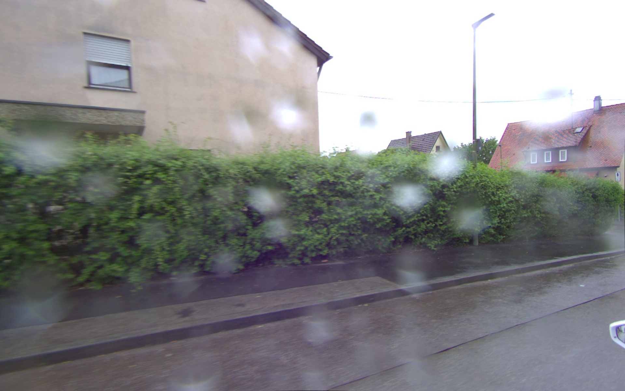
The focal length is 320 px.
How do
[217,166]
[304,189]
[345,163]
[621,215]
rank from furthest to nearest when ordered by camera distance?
[621,215] → [345,163] → [304,189] → [217,166]

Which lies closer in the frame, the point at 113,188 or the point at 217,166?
the point at 113,188

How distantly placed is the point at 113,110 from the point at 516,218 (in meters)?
12.1

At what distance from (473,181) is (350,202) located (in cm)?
427

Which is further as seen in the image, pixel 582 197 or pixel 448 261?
pixel 582 197

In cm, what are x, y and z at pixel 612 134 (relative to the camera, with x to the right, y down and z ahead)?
(2433, -495, 2620)

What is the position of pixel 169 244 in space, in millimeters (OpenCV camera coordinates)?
(-2278, 698, 5019)

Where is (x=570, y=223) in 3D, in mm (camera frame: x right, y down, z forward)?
(9985, 956, 12522)

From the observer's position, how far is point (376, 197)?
696 centimetres

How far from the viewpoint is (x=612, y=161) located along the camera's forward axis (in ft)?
81.5

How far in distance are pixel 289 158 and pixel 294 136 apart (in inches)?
191

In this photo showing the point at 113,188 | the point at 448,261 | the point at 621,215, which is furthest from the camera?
the point at 621,215

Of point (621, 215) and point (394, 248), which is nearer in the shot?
point (394, 248)

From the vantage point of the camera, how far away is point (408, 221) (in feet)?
25.8

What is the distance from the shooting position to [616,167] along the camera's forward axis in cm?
2545

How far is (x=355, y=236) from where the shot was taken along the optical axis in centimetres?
718

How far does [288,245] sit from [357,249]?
188 cm

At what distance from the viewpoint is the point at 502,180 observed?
373 inches

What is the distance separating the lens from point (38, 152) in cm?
421

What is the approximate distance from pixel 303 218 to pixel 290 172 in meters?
0.89

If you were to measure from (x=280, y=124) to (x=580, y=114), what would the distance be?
32.3 meters

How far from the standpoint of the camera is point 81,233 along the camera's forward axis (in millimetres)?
4681

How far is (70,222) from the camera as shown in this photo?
4.36 m
